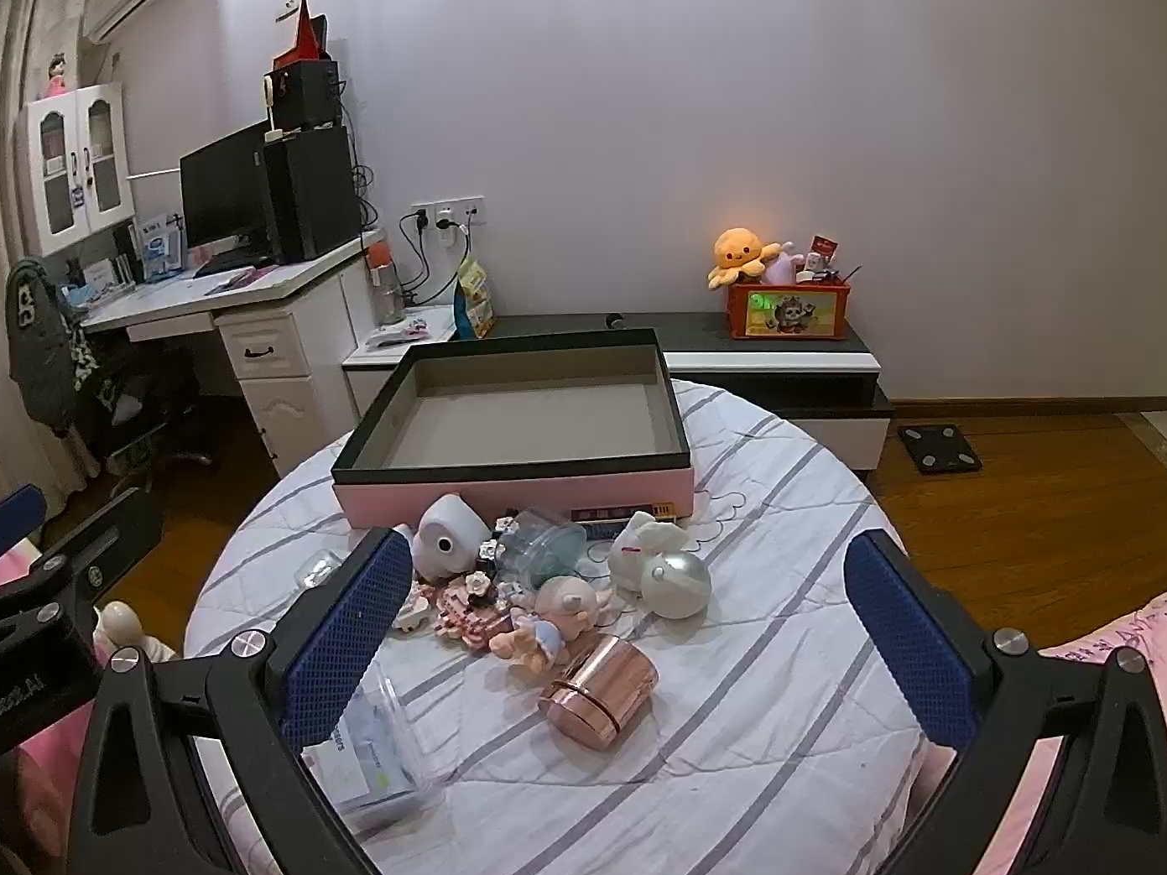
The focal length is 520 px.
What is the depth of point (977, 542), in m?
1.16
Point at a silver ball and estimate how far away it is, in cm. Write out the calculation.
Pixel: (674, 586)
Endpoints: (641, 585), (711, 585)
Size in the image = 711 - 641 = 70 px
Actual size ≈ 4.2 cm
Depth = focal length × actual size / size in the image = 520 × 4.2 / 70 = 31.2 cm
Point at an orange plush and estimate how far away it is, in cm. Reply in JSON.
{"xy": [740, 252], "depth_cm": 133.1}
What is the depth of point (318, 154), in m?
1.18
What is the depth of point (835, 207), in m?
1.41
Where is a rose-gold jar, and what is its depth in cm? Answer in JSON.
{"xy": [600, 692], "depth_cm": 22.9}
